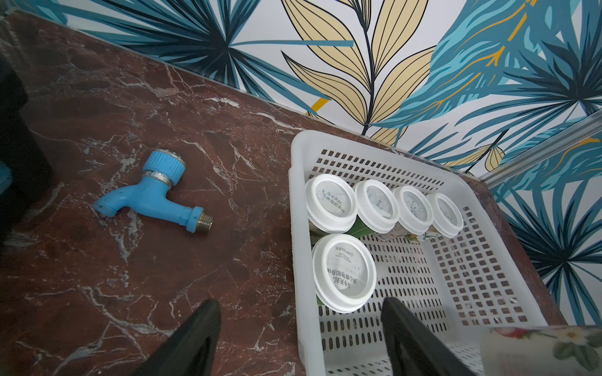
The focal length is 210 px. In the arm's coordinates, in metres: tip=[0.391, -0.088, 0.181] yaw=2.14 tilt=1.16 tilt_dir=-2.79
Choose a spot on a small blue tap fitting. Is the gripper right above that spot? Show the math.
Small blue tap fitting: at (143, 196)
Where the gripper would land: (227, 333)
Error right in the image ≈ -0.113 m
Error up in the image ≈ 0.108 m
Image right, in the arm's axes = (cos(yaw), sin(yaw)) = (cos(2.14), sin(2.14)) = (-0.539, 0.842)
Image up, in the arm's axes = (-sin(yaw), cos(yaw)) = (-0.842, -0.539)
Move = error right × image right + error up × image up = -0.113 × (-0.539, 0.842) + 0.108 × (-0.842, -0.539) = (-0.030, -0.153) m
Goal = tip + move = (0.391, -0.088) + (-0.030, -0.153) = (0.361, -0.241) m
Length of the move = √((-0.030)² + (-0.153)²) = 0.156 m
Lined up (within 0.02 m)? 0.156 ≥ 0.02, so no
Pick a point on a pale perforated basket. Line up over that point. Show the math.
Pale perforated basket: at (456, 279)
Where the gripper would land: (227, 333)
Error right in the image ≈ 0.350 m
Error up in the image ≈ 0.076 m
Image right, in the arm's axes = (cos(yaw), sin(yaw)) = (cos(2.14), sin(2.14)) = (-0.539, 0.842)
Image up, in the arm's axes = (-sin(yaw), cos(yaw)) = (-0.842, -0.539)
Move = error right × image right + error up × image up = 0.350 × (-0.539, 0.842) + 0.076 × (-0.842, -0.539) = (-0.253, 0.254) m
Goal = tip + move = (0.391, -0.088) + (-0.253, 0.254) = (0.138, 0.166) m
Length of the move = √((-0.253)² + 0.254²) = 0.359 m
Lined up before the move (within 0.02 m)? 0.359 ≥ 0.02, so no
